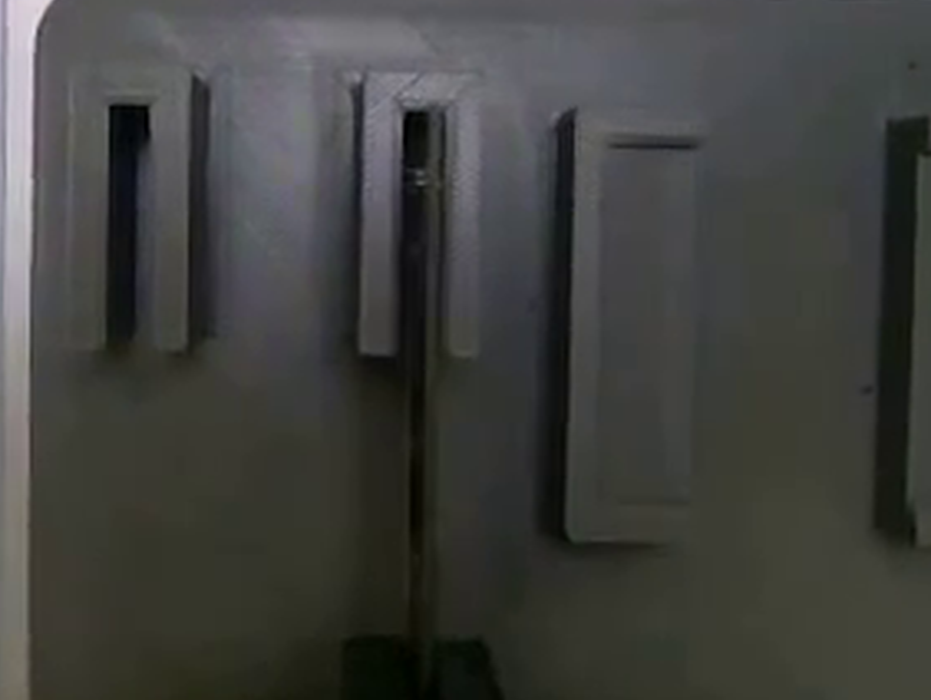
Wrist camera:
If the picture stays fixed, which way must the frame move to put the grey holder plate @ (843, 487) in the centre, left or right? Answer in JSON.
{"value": "right"}
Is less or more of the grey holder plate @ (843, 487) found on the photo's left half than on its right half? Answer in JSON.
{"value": "less"}
